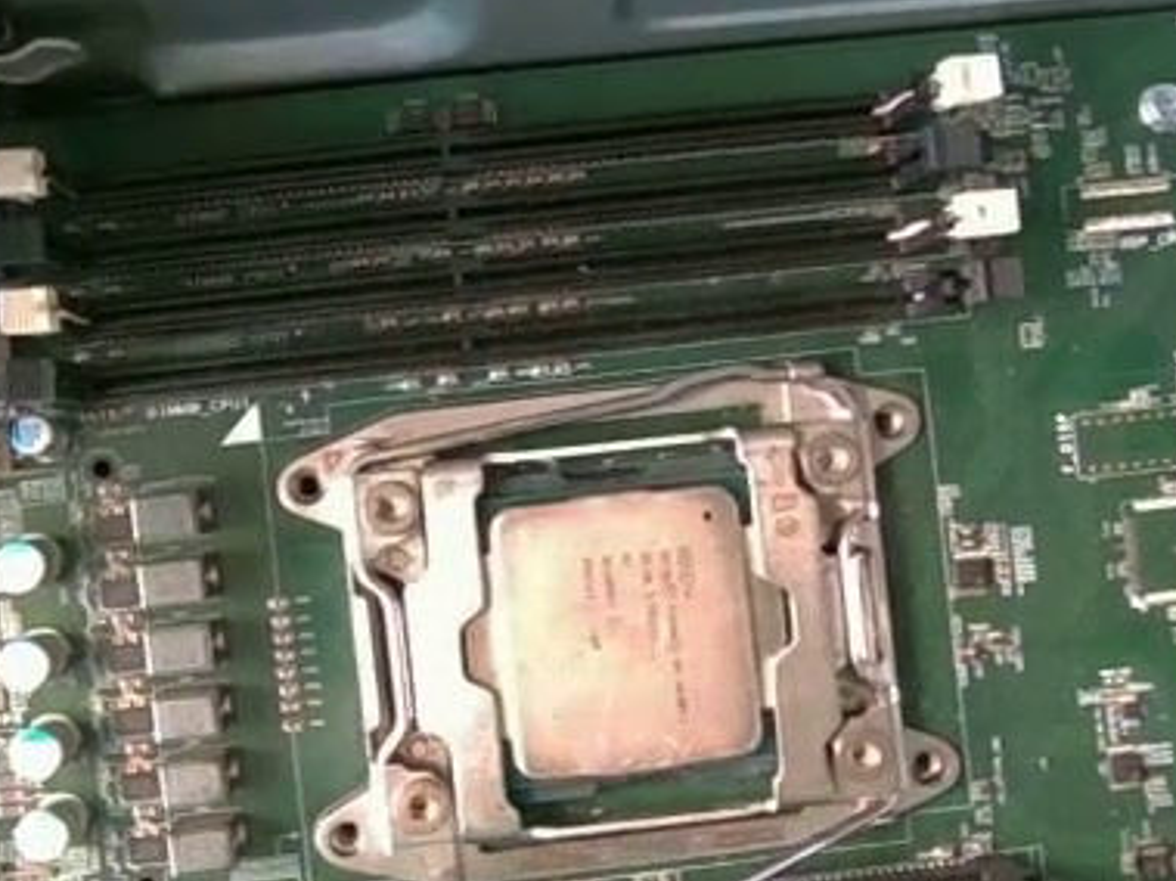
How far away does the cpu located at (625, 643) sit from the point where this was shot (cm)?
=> 18.8
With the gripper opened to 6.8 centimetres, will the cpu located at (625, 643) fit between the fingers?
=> yep
